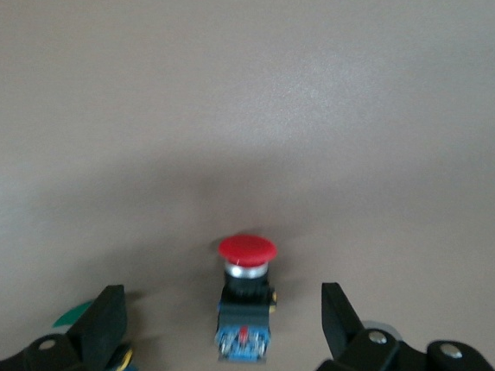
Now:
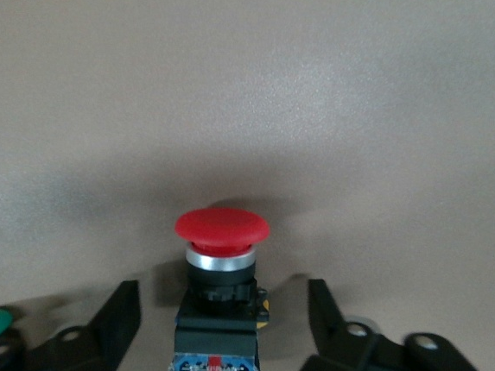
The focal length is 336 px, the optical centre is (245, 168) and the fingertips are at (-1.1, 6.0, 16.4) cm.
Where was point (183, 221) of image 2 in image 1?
[222, 245]
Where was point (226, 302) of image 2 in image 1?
[250, 296]
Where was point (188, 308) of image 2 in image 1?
[226, 299]
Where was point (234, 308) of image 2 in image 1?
[255, 299]
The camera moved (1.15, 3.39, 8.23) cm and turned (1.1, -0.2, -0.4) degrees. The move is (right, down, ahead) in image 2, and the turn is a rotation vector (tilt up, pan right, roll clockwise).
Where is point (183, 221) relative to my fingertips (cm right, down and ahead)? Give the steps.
In image 1: (222, 245)
Lens distortion: small
Without the rotation = (222, 245) rotated by (-1.1, 0.2, 0.4) degrees = (223, 252)
Disparity in x = 223 − 183 = 40 px
Pixels from centre = 223 − 245 = -22 px
Depth = (focal length × move right − pixels from centre × move ahead) / disparity = (336 × 1.15 − (-22) × 8.23) / 40 = (386.4 − (-181.06)) / 40 = 567.46 / 40 = 14.2 cm
Right of the camera = (x − centre x) × depth / focal length = (183 − 245) × 14.2 / 336 = -2.6 cm
Down from the camera = (y − centre y) × depth / focal length = (221 − 168) × 14.2 / 336 = 2.2 cm
From the fingertips = (right, down, depth) − fingertips = (-2.6, 2.2, 14.2) − (-1.1, 6.0, 16.4) = (-1.5, -3.8, -2.2) cm
If I closed now, would that point be between the fingertips? no
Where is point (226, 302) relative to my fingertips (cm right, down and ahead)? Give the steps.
In image 1: (250, 296)
Lens distortion: small
Without the rotation = (250, 296) rotated by (-1.1, 0.2, 0.4) degrees = (250, 303)
Disparity in x = 250 − 226 = 24 px
Pixels from centre = 250 − 245 = 5 px
Depth = (focal length × move right − pixels from centre × move ahead) / disparity = (336 × 1.15 − 5 × 8.23) / 24 = (386.4 − 41.15) / 24 = 345.25 / 24 = 14.4 cm
Right of the camera = (x − centre x) × depth / focal length = (226 − 245) × 14.4 / 336 = -0.8 cm
Down from the camera = (y − centre y) × depth / focal length = (302 − 168) × 14.4 / 336 = 5.7 cm
From the fingertips = (right, down, depth) − fingertips = (-0.8, 5.7, 14.4) − (-1.1, 6.0, 16.4) = (0.3, -0.3, -2.0) cm
If I closed now, would that point be between the fingertips? yes
